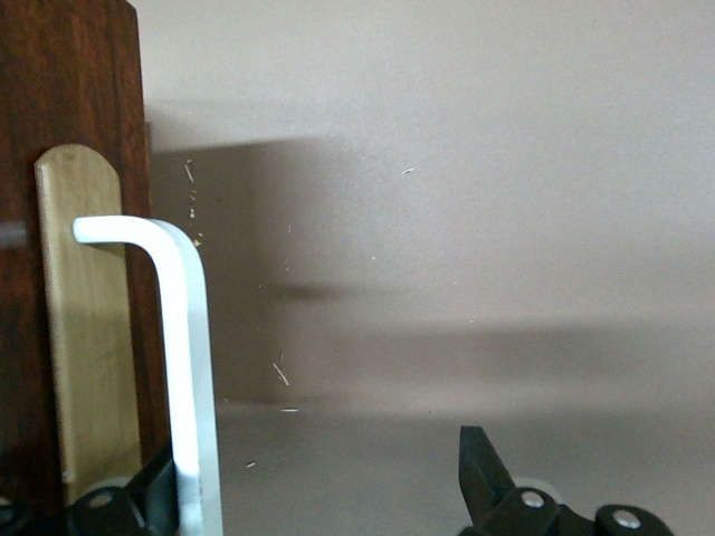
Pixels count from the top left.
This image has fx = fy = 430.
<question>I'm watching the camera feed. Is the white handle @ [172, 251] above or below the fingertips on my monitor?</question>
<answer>above</answer>
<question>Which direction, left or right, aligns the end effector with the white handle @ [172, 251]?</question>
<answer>left</answer>
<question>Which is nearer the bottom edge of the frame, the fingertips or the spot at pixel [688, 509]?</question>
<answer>the spot at pixel [688, 509]</answer>
